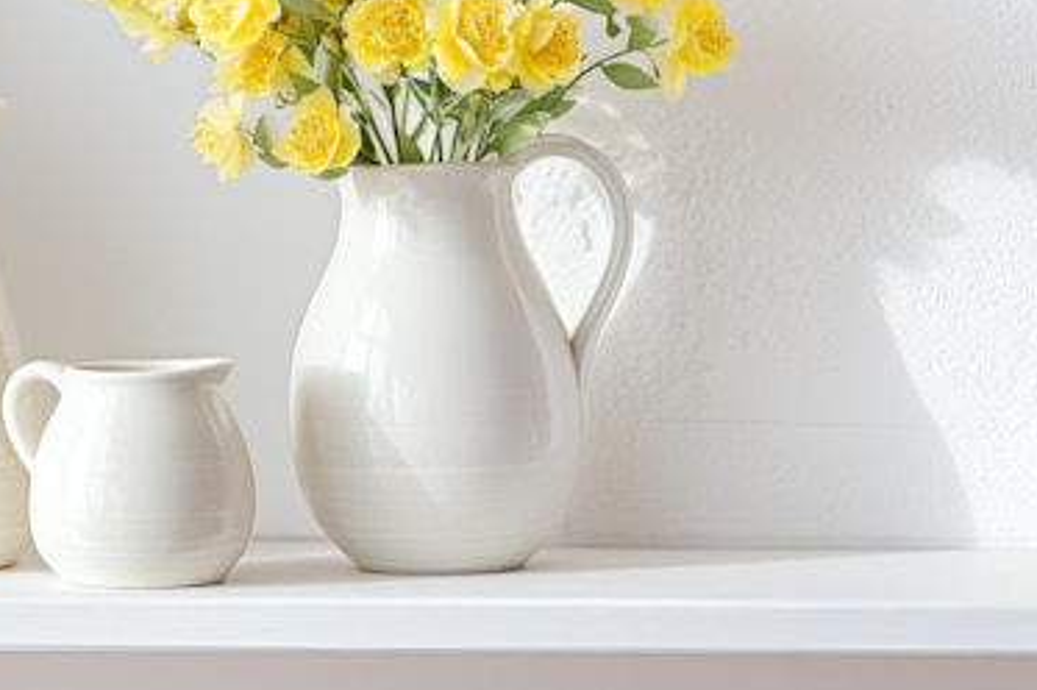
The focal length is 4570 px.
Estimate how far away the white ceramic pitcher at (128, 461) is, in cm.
144.2
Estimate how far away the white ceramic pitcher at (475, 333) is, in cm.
147.4
